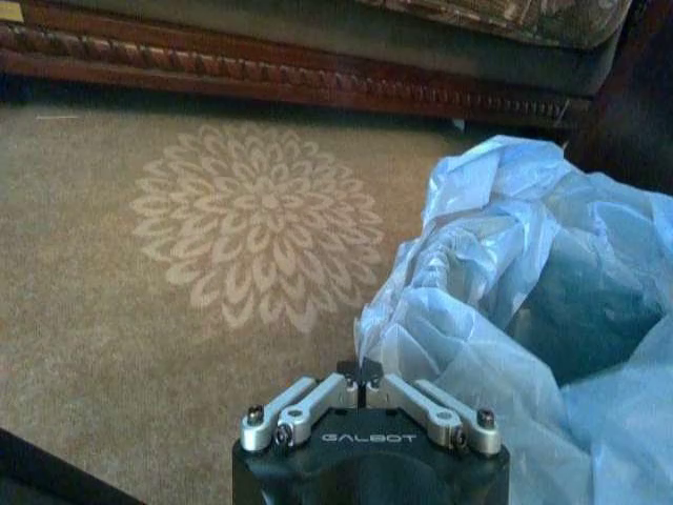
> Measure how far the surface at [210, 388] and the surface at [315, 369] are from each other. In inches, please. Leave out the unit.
5.3
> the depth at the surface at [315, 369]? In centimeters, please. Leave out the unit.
46.4
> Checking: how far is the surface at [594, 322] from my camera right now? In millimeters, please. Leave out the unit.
278
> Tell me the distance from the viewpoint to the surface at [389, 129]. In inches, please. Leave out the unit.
37.3
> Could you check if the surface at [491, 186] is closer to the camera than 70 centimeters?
Yes.
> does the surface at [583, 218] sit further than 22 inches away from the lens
No.
